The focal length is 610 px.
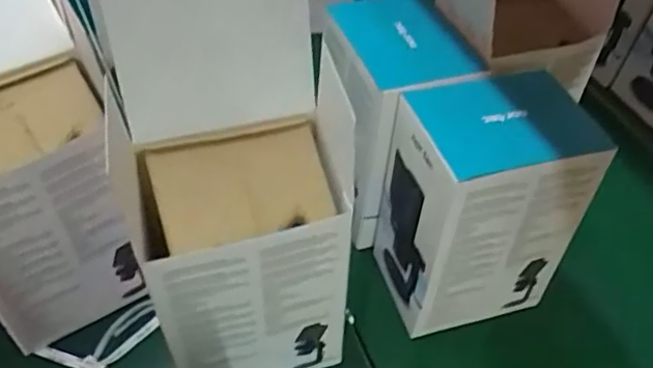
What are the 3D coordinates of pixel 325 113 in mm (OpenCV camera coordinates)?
(0, -55, 474)

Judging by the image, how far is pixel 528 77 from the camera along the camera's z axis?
553mm

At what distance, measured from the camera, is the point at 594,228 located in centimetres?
89.3

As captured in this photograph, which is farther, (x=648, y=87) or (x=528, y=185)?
(x=648, y=87)

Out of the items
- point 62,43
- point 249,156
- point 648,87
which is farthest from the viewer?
point 648,87

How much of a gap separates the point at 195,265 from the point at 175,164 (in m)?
0.103

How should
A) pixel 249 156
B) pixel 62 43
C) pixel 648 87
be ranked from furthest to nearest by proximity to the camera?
pixel 648 87 → pixel 62 43 → pixel 249 156

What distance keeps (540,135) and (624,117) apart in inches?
17.14

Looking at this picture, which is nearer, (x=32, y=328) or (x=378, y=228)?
(x=32, y=328)

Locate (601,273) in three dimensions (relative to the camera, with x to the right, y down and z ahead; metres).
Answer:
(0.414, 0.134, 0.919)

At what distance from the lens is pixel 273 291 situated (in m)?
0.468

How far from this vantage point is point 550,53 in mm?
596

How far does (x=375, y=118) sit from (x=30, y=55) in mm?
311

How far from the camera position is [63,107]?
0.520 meters

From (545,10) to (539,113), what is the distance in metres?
0.157

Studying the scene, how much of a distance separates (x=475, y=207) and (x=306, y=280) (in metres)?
0.150

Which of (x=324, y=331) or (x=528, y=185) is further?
(x=324, y=331)

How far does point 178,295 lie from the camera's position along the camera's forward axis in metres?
0.432

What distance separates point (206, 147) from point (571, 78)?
0.404m

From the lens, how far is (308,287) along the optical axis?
0.480 metres

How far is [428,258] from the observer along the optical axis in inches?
21.56

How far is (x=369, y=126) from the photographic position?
595 mm

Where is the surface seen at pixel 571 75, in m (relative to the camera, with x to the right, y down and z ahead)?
(0.260, -0.115, 0.647)
